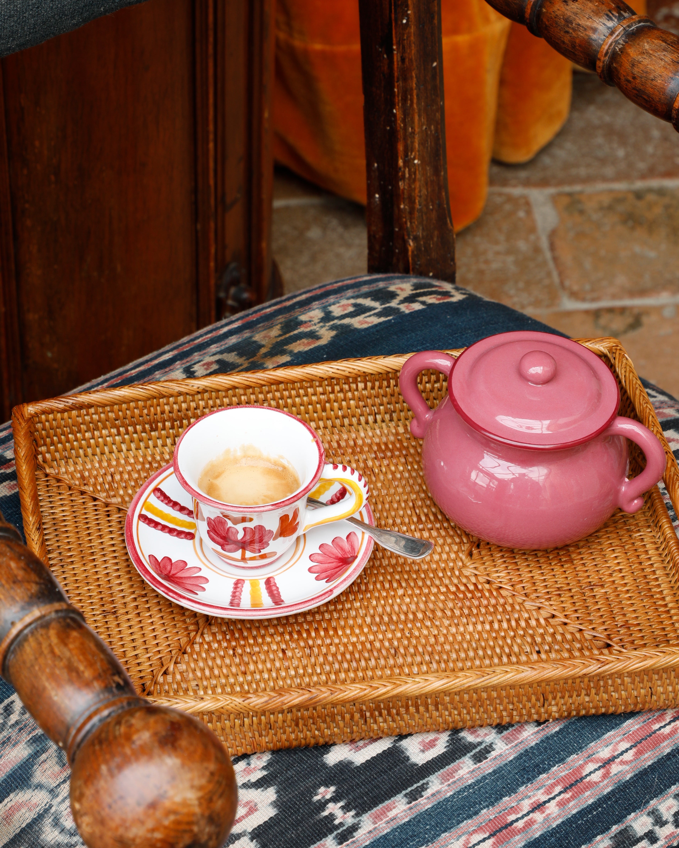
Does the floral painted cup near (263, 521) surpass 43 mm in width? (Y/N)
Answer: Y
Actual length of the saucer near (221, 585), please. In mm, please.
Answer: 125 mm
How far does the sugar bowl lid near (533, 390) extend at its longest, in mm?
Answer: 90 mm
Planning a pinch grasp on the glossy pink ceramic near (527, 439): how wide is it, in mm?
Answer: 144 mm
